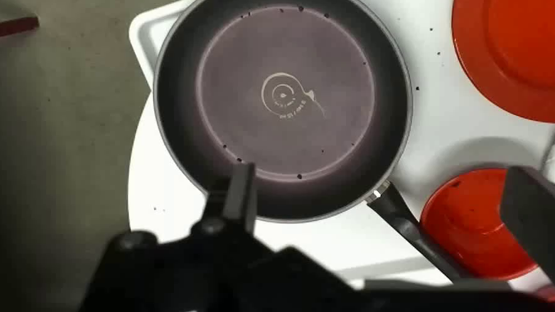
Could you estimate how far point x=31, y=227 is from the camera? Roughly is fine. Tell me briefly.
The depth is 1936mm.
Depth reading at point x=469, y=23? Roughly is fine. Tell me briefly.
It's roughly 496mm from the lens.
What's the range from the camera to point x=72, y=112? Roughly is fine. Tell me briefly.
About 1667mm from the camera.
Please determine how far apart point x=332, y=187 and point x=72, y=112 are. Roughly is fine. Tell me briefly.
The distance is about 1350mm.
Depth difference? point x=96, y=130 vs. point x=115, y=266. Roughly is fine. Tell me briefly.
1578mm more distance.
Work out how far point x=332, y=187 is from the camera's viewpoint. Roughly is fine. Tell me briefly.
616mm.
How far apart are point x=268, y=104 and point x=115, y=266 in real space, point to point? Roughly is fine. Tell me briefly.
About 505mm, straight-line.
the depth at point x=268, y=104? Roughly is fine. Tell me briefly.
The camera is 598mm from point x=268, y=104.
